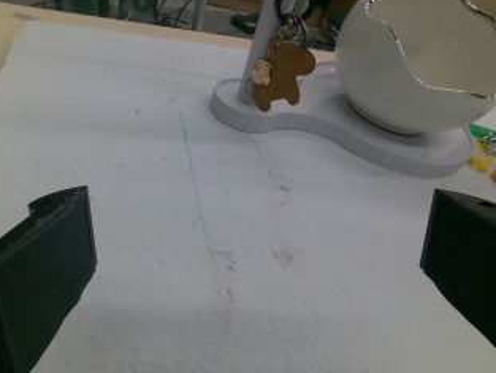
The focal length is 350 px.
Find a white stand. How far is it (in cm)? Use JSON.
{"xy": [430, 154], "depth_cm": 28.5}
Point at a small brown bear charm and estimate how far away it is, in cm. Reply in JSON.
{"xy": [292, 61], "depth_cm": 23.1}
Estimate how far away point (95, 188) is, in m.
0.20
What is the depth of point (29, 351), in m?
0.06
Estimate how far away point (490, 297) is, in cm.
7.4
